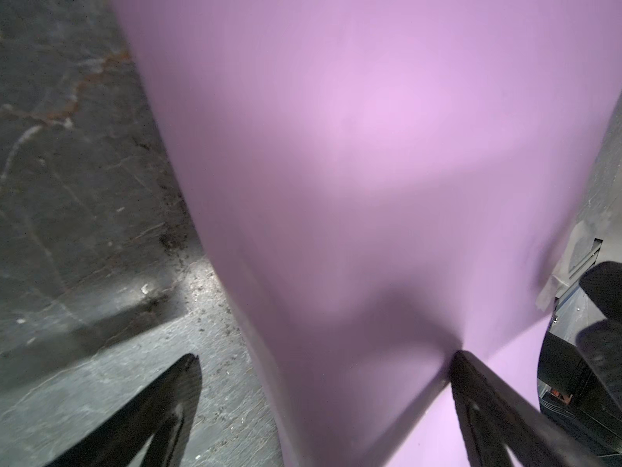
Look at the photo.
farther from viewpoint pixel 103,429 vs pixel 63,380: pixel 63,380
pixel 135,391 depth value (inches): 4.6
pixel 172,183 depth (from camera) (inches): 3.9
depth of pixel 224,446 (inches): 5.9
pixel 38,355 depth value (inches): 3.8
